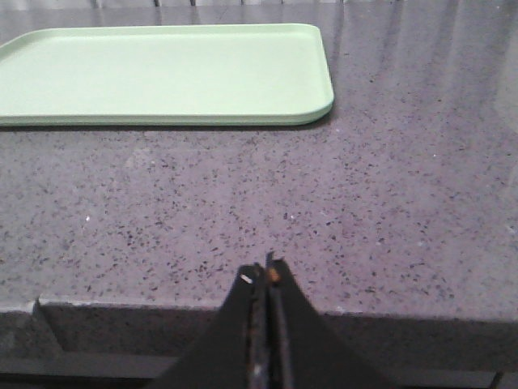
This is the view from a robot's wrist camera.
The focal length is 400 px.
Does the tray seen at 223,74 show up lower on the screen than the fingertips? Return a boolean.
False.

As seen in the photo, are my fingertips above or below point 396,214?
The fingertips appear below point 396,214 in the photo.

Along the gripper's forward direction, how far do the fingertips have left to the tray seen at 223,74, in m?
Only counting the approach direction, the tray seen at 223,74 is forward of the fingertip plane by 0.312 metres.

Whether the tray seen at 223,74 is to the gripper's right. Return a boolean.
False

